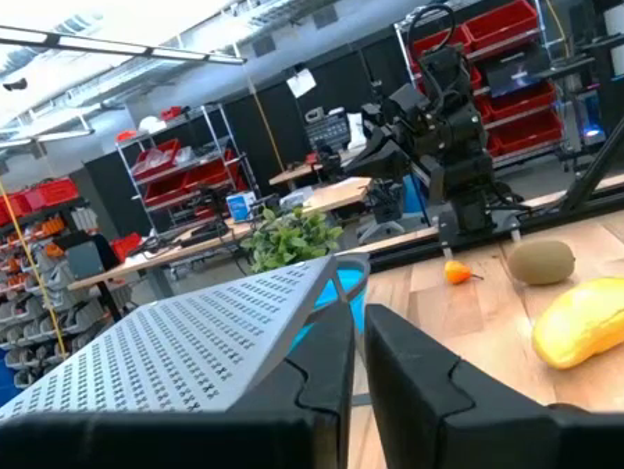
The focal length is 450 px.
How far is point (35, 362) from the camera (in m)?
3.090
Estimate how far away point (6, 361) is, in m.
3.213
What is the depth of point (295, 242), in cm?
71.5
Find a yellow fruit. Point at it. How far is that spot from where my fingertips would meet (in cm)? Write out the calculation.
Where the fingertips would meet: pixel (359, 328), depth ≈ 11.0 cm
Yellow fruit: pixel (589, 320), depth ≈ 37.8 cm
Ahead = object depth − fingertip depth = 37.8 − 11.0 = 26.8 cm
Right of the fingertips ≈ 22.0 cm
Down from the fingertips ≈ 4.1 cm
Distance = √(ahead² + right² + down²) = √(26.8² + 22.0² + 4.1²) = 34.9 cm
